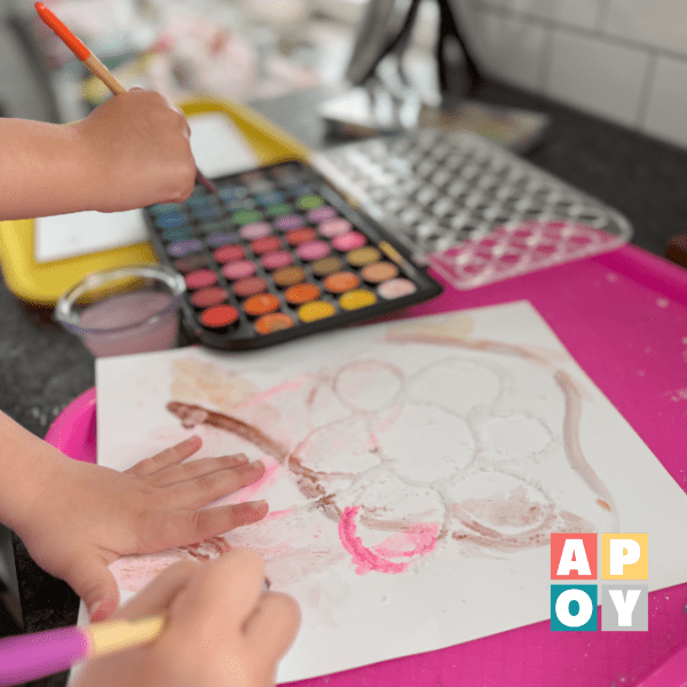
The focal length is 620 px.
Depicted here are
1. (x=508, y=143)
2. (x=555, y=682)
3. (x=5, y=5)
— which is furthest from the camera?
(x=5, y=5)

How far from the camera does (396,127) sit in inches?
34.1

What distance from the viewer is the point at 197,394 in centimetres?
50

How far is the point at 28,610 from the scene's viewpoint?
0.38m

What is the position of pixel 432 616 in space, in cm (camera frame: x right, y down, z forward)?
(5, 15, 34)

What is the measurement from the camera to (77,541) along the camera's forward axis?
375mm

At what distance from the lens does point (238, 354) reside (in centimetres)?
53

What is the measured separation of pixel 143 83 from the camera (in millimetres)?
1204

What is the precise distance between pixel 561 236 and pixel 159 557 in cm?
48

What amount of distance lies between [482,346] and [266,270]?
0.71 ft

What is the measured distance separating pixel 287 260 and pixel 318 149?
362mm

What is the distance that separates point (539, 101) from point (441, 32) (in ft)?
0.64

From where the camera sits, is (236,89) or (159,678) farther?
(236,89)

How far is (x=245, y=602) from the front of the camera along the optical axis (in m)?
0.27

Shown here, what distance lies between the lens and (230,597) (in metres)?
0.27

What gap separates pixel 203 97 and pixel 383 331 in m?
0.67

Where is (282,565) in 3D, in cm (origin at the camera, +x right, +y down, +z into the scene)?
(-4, 13, 37)

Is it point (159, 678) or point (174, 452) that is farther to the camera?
point (174, 452)

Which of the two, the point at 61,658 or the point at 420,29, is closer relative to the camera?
the point at 61,658

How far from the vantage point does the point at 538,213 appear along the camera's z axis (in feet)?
2.22

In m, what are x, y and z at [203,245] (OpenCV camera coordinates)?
(-0.14, -0.10, 0.63)

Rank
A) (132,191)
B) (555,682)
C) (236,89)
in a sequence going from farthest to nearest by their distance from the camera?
1. (236,89)
2. (132,191)
3. (555,682)

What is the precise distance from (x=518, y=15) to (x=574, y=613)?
983 mm
